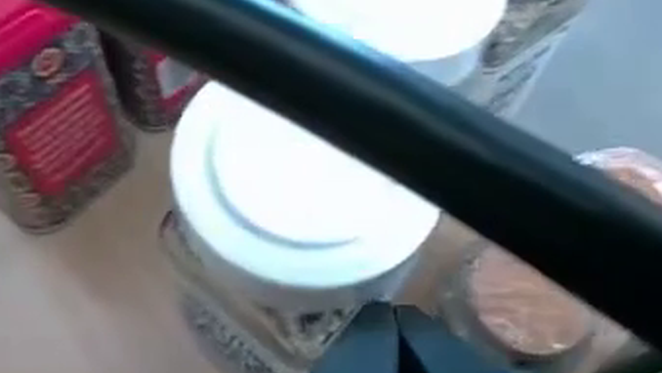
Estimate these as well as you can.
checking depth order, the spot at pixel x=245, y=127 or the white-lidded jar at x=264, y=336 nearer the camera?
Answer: That's the spot at pixel x=245, y=127.
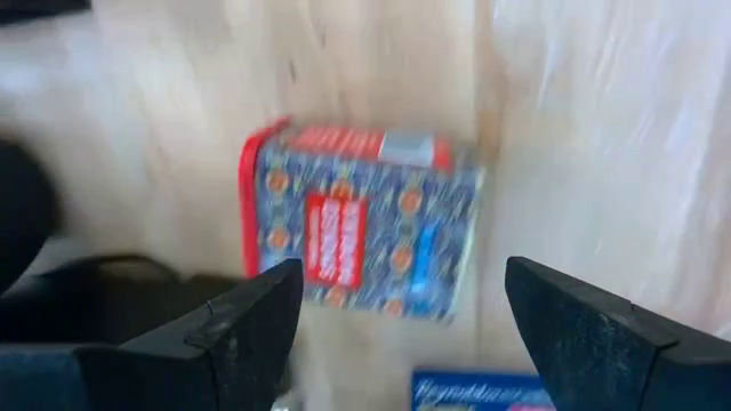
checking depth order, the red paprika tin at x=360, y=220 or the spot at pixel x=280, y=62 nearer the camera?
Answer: That's the red paprika tin at x=360, y=220.
